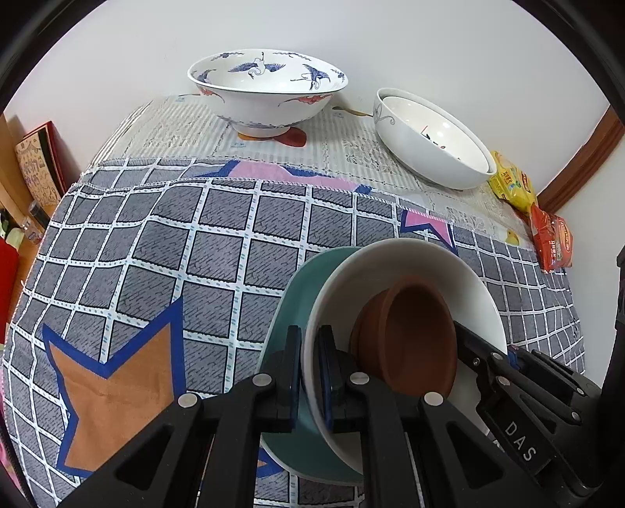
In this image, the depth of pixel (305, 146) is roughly 25.2 centimeters.
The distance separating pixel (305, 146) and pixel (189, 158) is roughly 13.0 centimeters.
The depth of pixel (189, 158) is 20.4 centimeters.
